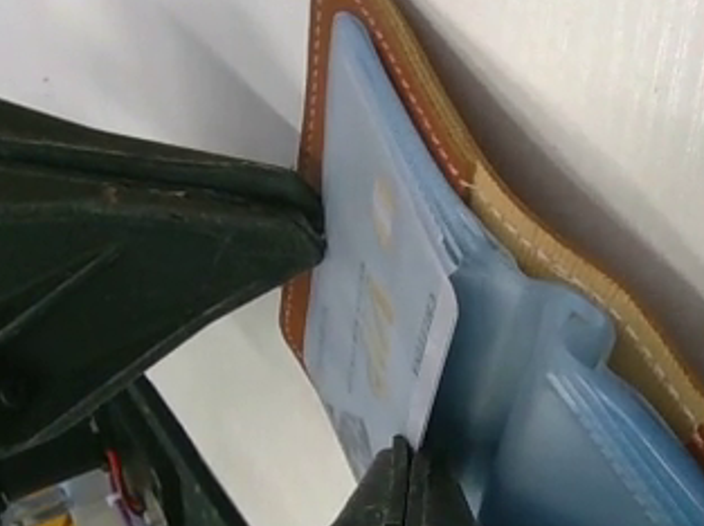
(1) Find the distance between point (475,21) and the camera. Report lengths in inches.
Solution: About 4.9 inches.
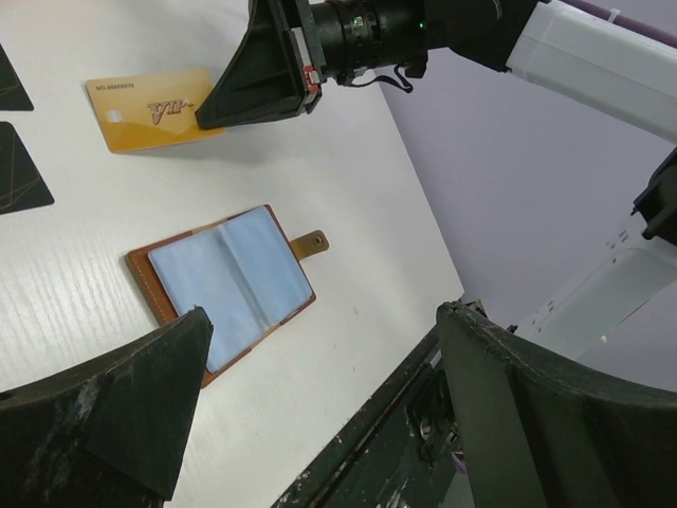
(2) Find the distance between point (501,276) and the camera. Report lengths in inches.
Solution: About 31.2 inches.
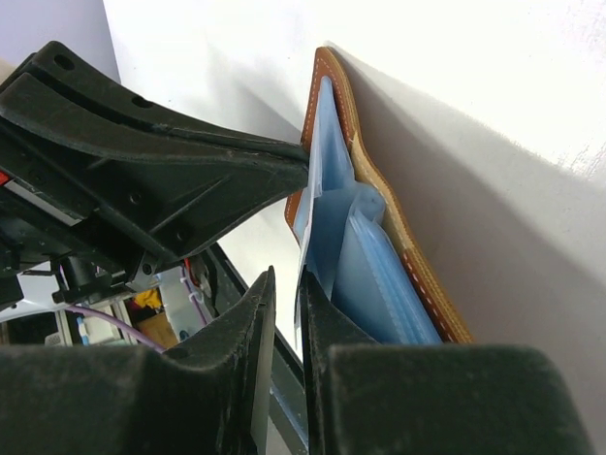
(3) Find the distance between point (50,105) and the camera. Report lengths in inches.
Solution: About 5.7 inches.
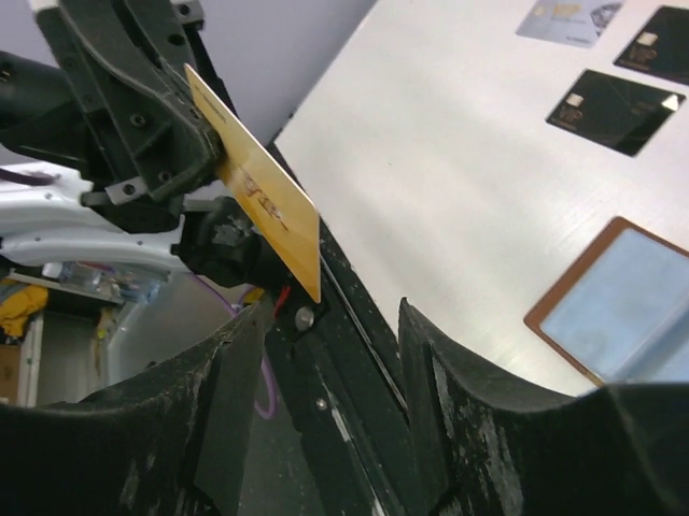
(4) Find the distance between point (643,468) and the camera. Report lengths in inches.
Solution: About 1.3 inches.
